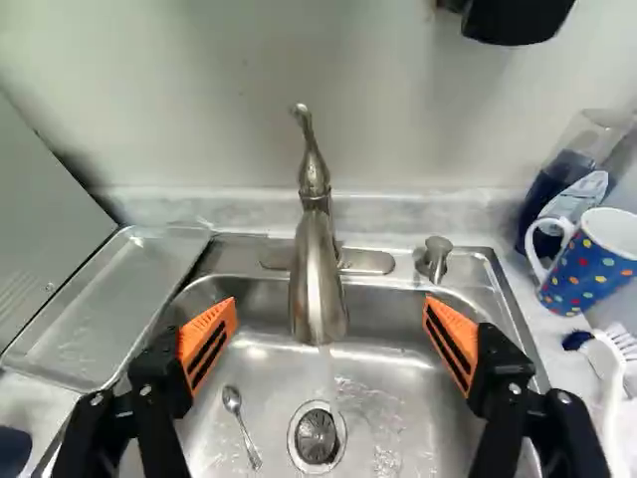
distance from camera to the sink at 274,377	51.7 centimeters.
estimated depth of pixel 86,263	47.4 centimeters.
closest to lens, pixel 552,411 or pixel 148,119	Pixel 552,411.
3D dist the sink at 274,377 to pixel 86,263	45.3 centimeters.
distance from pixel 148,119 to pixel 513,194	64.2 centimeters.
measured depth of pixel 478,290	39.0 centimeters.
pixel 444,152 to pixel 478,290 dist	23.2 centimeters.
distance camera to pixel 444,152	38.6 centimeters.
